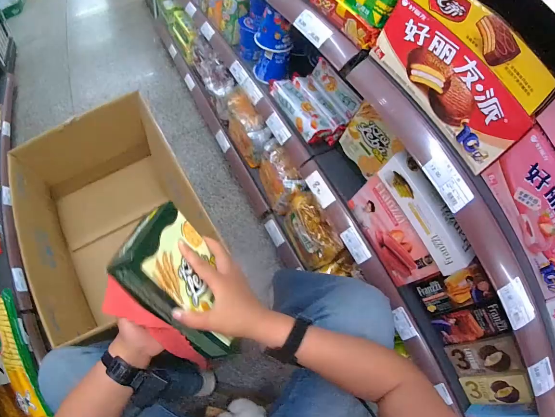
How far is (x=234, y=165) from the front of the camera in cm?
105.7

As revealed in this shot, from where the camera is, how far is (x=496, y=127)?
0.926ft

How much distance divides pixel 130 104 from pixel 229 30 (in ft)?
1.199

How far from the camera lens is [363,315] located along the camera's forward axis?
0.414m

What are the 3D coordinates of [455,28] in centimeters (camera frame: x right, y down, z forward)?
(22.7, -20.8, 26.3)

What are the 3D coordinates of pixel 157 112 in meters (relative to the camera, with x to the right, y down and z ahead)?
(-0.502, -0.395, 1.123)

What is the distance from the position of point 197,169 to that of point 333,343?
0.842m

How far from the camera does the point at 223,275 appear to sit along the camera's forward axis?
397 mm

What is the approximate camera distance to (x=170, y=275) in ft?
1.147

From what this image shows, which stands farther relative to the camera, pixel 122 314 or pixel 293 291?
pixel 293 291

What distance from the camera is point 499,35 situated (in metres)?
0.219

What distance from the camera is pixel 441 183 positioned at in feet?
1.164

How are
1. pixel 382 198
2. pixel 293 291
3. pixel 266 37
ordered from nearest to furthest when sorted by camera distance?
1. pixel 382 198
2. pixel 266 37
3. pixel 293 291

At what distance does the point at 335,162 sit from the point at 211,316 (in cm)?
44.7

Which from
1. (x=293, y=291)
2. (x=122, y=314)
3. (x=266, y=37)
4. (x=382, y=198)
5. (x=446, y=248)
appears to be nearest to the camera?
(x=122, y=314)

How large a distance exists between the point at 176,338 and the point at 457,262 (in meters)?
0.434

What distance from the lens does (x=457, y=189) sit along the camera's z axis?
1.127 ft

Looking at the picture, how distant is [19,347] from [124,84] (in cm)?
113.8

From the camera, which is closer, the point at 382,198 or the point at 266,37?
the point at 382,198

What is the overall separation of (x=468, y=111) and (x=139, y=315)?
0.494 meters

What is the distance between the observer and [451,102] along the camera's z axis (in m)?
0.321

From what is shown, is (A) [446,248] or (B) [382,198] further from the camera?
(B) [382,198]

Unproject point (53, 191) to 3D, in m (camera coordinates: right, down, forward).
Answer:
(-0.742, -0.034, 0.777)
